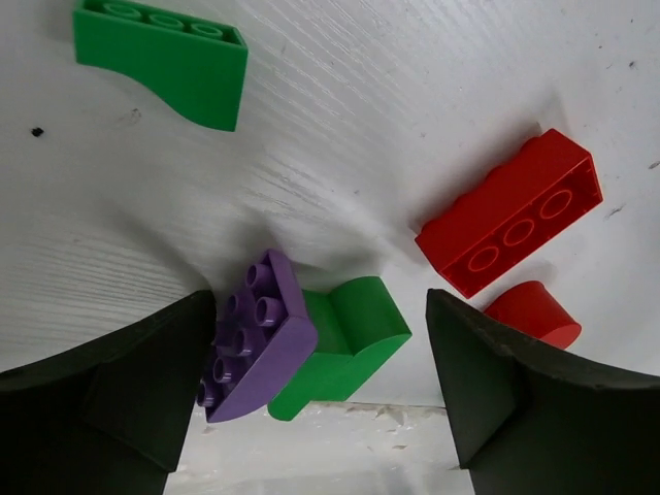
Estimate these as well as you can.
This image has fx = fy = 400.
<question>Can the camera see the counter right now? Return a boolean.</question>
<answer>True</answer>
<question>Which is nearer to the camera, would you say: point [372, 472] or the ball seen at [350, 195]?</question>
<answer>I can't tell, because I don't see any ball.</answer>
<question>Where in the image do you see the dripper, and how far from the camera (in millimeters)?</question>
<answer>I can't find the dripper in this picture.</answer>
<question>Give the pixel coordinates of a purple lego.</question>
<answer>[252, 340]</answer>
